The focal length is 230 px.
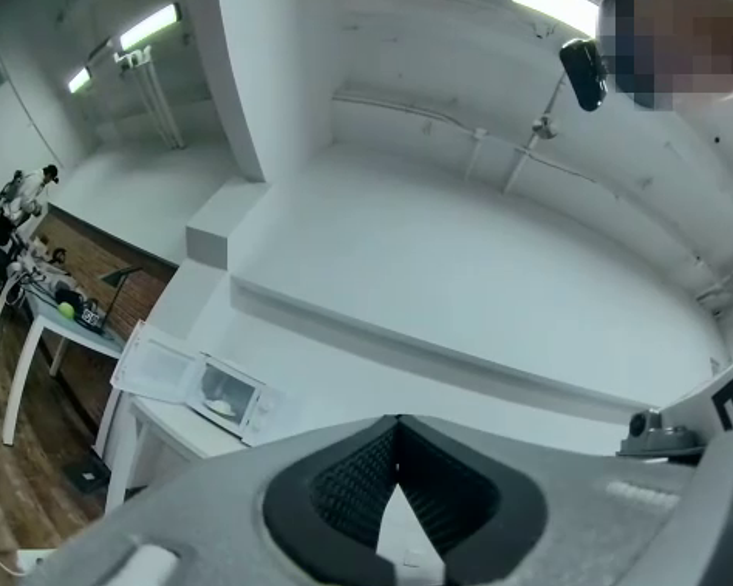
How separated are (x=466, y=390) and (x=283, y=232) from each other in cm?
152.6

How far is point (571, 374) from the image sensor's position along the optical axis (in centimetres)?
104.8

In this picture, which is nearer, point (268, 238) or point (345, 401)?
point (345, 401)

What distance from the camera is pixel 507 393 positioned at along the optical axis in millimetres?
1149

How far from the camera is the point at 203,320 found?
1.264 metres

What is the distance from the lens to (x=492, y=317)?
1.244m

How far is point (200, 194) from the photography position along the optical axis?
1.905m

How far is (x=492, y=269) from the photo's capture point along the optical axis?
55.63 inches

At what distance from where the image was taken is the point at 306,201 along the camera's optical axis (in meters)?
1.708

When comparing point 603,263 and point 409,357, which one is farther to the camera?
point 603,263

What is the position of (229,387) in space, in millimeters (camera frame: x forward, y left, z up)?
(1086, 710, -471)

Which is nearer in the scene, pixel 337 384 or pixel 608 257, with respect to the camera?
pixel 337 384

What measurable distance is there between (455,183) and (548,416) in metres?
1.951

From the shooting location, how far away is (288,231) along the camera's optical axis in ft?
5.129

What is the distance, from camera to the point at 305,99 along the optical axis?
1.519 metres

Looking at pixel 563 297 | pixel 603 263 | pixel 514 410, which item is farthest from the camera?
pixel 603 263

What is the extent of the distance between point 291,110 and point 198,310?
4.847 ft

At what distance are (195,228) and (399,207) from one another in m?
1.401

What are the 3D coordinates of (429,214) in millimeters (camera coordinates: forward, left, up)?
(1652, -455, 594)

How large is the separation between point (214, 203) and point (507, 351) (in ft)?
6.931

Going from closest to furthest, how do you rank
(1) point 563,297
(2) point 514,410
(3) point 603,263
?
(2) point 514,410
(1) point 563,297
(3) point 603,263

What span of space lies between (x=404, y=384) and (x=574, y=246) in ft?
6.188

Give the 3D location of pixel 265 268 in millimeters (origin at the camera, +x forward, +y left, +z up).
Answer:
(1416, 626, 153)
